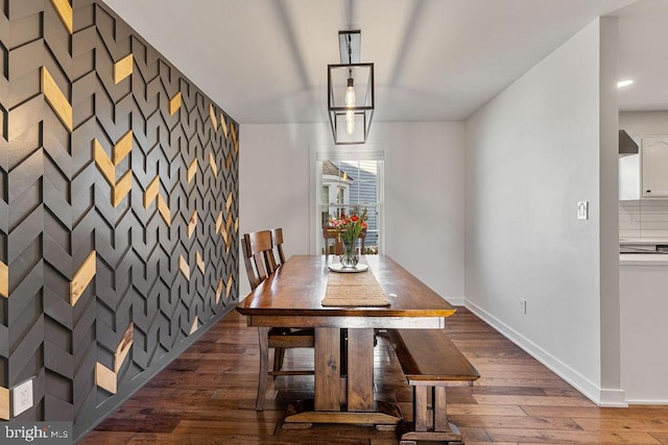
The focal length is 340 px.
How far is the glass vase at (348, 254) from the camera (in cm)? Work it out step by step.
Edges: (352, 239), (352, 268)
Physical size ≈ 21.0 cm
Apparent size = 268 - 239 = 29 px
Distance from the camera = focal length × physical size / apparent size = 340 × 21.0 / 29 = 246.2 cm
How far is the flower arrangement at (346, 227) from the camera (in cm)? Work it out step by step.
Edges: (329, 225), (367, 225)
Physical size ≈ 26.6 cm
Apparent size = 367 - 329 = 38 px
Distance from the camera = focal length × physical size / apparent size = 340 × 26.6 / 38 = 238.0 cm
